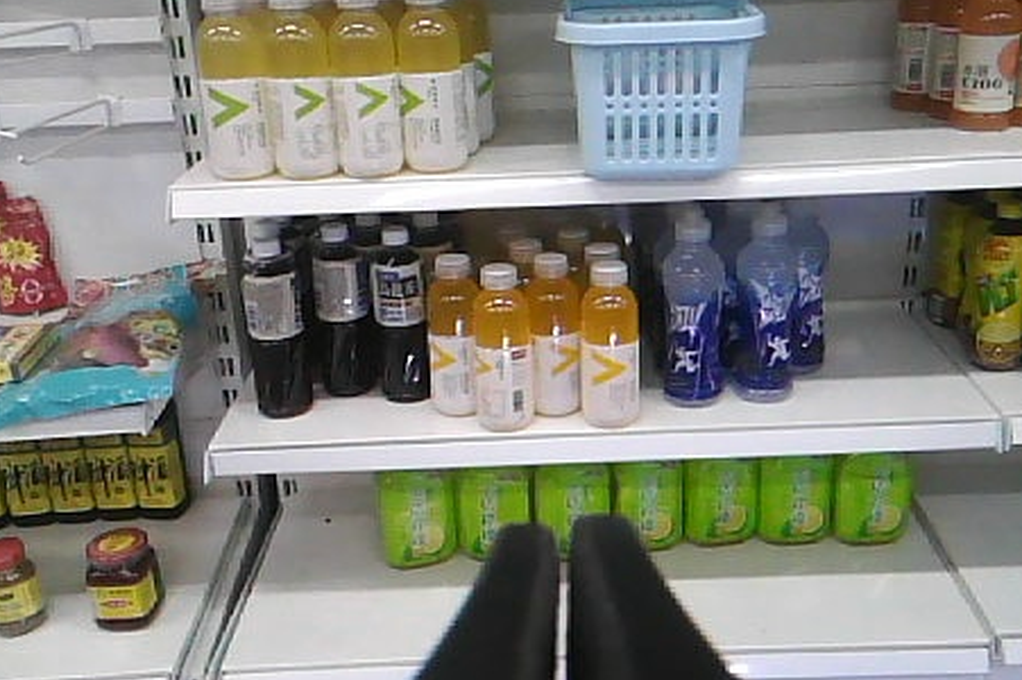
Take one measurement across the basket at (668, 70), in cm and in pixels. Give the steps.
Actual size ≈ 16.6 cm
Opposite edges: (572, 75), (748, 66)
Apparent size = sqrt((748 - 572)^2 + (75 - 66)^2) = 176 px
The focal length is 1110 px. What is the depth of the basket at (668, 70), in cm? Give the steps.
Depth = focal length * actual size / apparent size = 1110 * 16.6 / 176 = 104.7 cm
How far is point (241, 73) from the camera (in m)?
1.099
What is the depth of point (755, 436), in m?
1.237
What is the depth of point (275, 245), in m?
1.272
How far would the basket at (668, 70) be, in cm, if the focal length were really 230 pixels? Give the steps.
Depth = focal length * actual size / apparent size = 230 * 16.6 / 176 = 21.7 cm
